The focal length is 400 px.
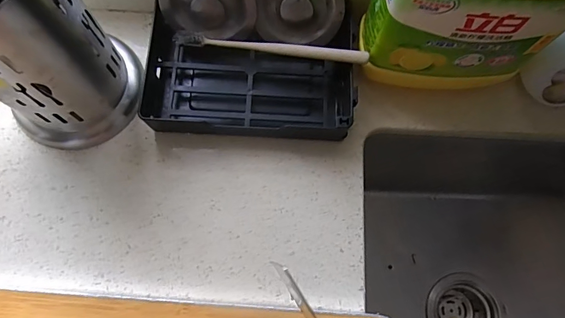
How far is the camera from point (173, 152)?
37.0 cm

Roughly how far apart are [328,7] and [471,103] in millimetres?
163

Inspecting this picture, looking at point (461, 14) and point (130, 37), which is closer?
point (461, 14)

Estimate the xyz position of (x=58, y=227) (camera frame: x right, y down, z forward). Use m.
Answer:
(-0.194, 0.059, 0.348)

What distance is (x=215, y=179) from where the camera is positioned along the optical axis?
36.3cm

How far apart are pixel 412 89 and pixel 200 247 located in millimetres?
246

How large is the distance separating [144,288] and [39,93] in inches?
6.84

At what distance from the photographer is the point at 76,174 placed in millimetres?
361

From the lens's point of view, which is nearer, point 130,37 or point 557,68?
point 557,68

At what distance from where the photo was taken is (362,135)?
0.38 metres

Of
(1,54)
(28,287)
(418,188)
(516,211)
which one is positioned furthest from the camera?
(418,188)

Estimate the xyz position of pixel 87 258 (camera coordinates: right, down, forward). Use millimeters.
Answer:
(-166, 85, 343)

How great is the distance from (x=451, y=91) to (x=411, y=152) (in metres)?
0.35

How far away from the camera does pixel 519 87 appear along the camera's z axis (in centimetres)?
38.8

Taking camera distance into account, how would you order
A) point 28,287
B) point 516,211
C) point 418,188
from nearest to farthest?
point 28,287, point 516,211, point 418,188

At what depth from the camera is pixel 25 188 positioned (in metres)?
0.36

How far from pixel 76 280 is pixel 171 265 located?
0.259 feet

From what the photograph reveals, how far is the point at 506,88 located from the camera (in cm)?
38.4

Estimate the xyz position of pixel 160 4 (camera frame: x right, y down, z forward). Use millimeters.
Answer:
(-109, -139, 358)

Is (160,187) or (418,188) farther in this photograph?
(418,188)

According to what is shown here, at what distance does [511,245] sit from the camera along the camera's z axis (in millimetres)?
650

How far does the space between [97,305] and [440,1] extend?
13.42 inches

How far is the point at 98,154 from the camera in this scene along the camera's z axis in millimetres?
368
